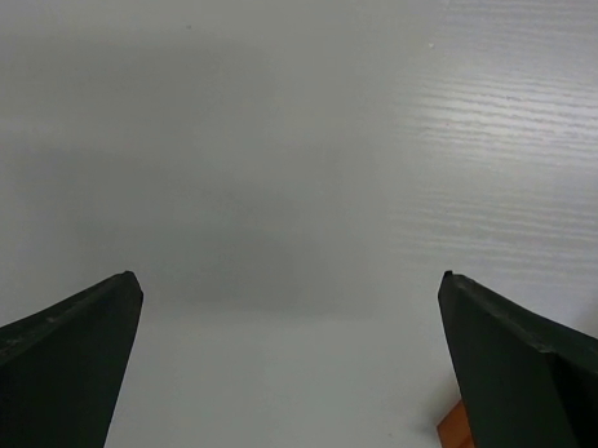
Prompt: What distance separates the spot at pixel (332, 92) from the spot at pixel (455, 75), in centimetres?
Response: around 5.9 cm

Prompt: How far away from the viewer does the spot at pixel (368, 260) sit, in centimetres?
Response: around 26.4 cm

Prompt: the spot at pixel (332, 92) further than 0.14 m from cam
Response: yes

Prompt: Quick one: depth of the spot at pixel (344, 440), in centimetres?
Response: around 29.0 cm

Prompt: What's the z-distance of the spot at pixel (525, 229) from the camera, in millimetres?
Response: around 253 mm

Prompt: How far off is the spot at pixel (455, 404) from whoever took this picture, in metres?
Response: around 0.279 m

